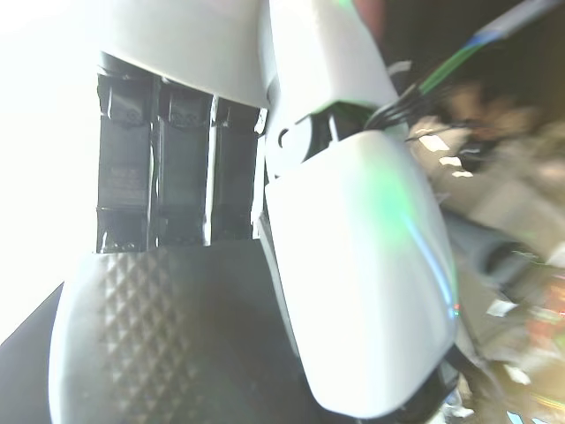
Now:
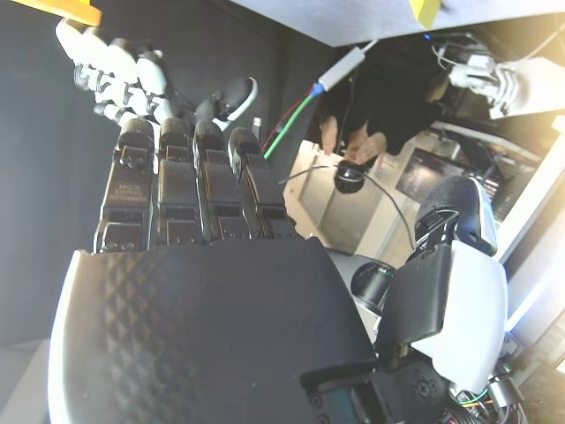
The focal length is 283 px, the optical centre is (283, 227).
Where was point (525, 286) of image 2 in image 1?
out of view
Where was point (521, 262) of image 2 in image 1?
out of view
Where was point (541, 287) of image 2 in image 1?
out of view
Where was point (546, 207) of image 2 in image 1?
out of view
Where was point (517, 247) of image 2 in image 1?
out of view
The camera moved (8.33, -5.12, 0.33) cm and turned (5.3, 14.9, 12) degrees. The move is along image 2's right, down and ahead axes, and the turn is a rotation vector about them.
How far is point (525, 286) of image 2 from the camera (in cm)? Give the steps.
Match in image 1: out of view, so can't triangulate
Depth by eye ≈ 37.7 cm
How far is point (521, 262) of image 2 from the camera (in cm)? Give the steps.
Match in image 1: out of view, so can't triangulate
Depth by eye ≈ 38.8 cm
